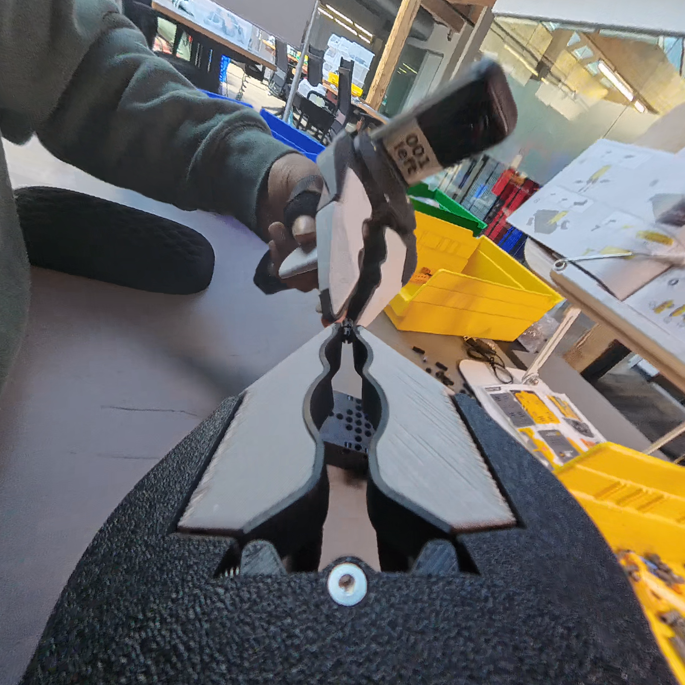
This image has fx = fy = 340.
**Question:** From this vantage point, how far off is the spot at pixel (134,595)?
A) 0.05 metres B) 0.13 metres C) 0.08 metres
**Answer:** A)

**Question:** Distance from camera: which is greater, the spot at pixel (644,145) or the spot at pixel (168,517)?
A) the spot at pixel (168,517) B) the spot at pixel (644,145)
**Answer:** B)

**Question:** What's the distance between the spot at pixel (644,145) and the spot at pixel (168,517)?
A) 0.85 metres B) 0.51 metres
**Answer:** B)

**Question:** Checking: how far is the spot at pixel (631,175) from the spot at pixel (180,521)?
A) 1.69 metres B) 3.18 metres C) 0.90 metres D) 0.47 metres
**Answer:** D)

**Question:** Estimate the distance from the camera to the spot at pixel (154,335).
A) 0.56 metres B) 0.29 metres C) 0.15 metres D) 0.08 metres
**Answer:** B)

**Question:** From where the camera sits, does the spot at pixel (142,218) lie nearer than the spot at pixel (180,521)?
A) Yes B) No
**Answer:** B)

